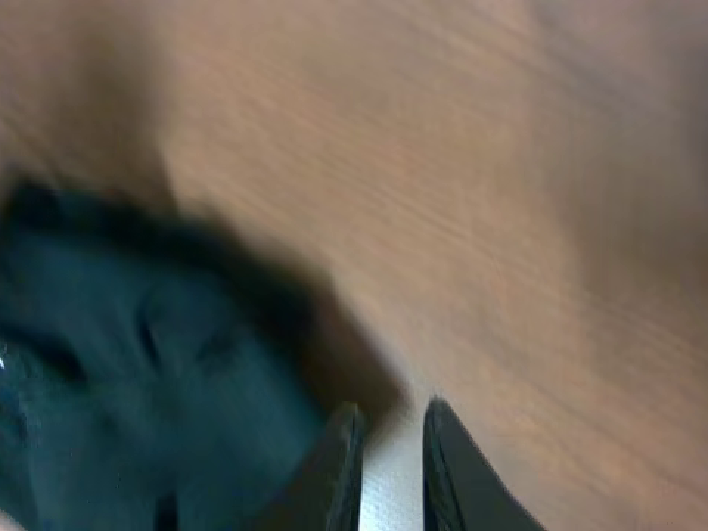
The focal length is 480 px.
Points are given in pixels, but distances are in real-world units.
Between the spot at pixel x=33, y=459 and the spot at pixel x=578, y=260, the distance is 340 mm.
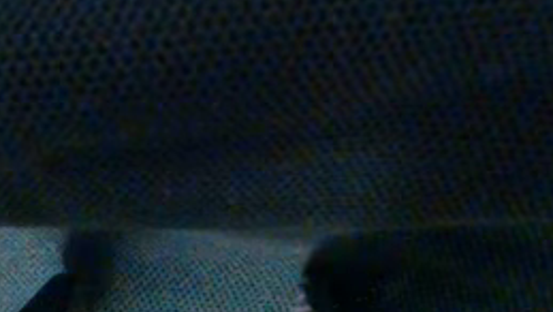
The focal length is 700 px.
Between the spot at pixel x=127, y=82 and the spot at pixel x=131, y=7, the distance is 7 mm.
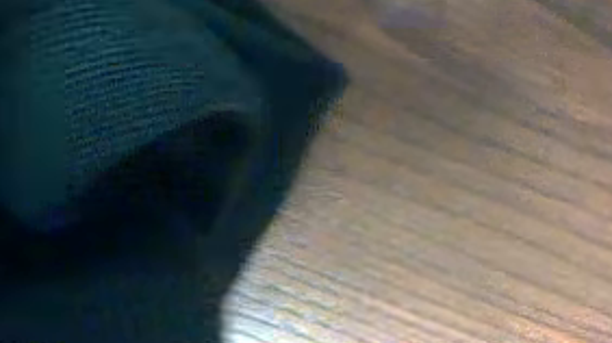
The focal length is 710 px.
Between the spot at pixel x=606, y=1 and the spot at pixel x=109, y=22, the distance is 99 mm.
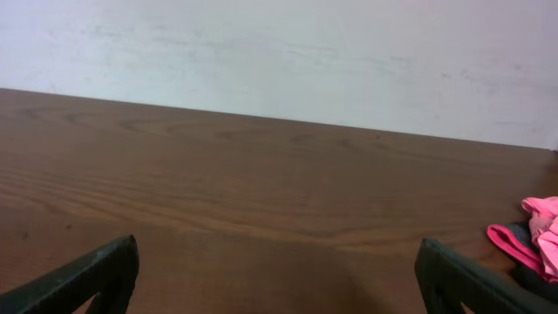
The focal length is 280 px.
Between the spot at pixel x=426, y=22 and the spot at pixel x=521, y=39, the distance is 171 mm.
